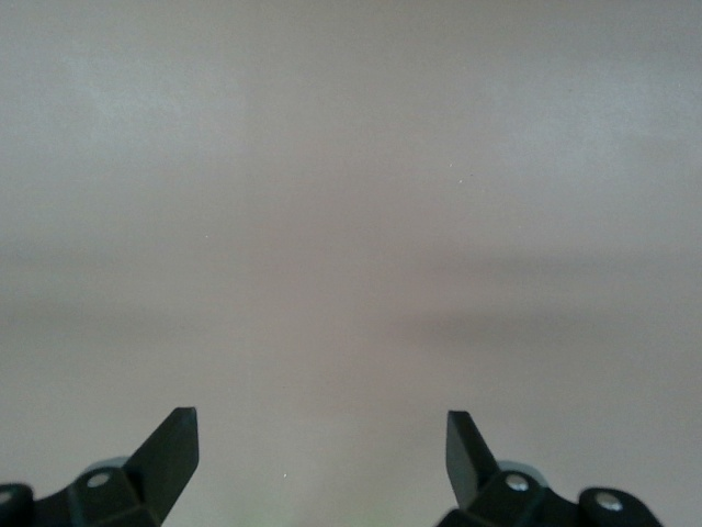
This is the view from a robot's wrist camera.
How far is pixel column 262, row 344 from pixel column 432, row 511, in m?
0.363 meters
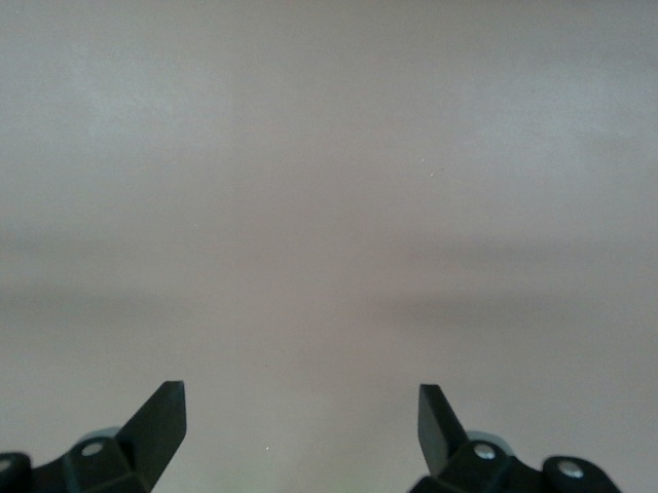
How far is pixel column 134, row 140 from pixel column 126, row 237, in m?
0.129 meters
